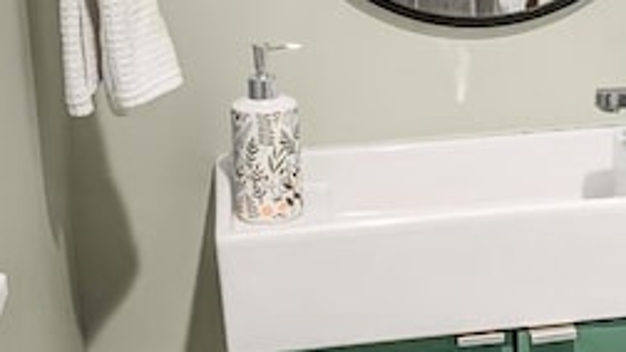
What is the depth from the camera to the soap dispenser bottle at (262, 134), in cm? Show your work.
Edges: (267, 44), (265, 224)
Physical size across the view ≈ 19.9 cm
Size in pixels = √((267 - 265)² + (224 - 44)²) = 180 px
Focal length ≈ 1650 px
Depth = focal length · physical size / size in pixels = 1650 · 19.9 / 180 = 182.4 cm
